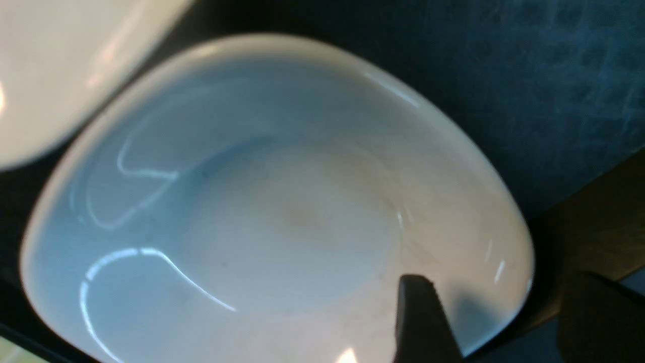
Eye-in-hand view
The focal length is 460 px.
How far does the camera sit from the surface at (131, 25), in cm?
10.2 cm
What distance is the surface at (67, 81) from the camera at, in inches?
4.2 in
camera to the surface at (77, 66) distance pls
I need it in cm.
10.5 cm
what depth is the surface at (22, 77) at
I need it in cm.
10.4 cm
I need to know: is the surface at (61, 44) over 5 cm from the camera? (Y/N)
Y
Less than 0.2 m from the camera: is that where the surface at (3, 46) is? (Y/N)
Y
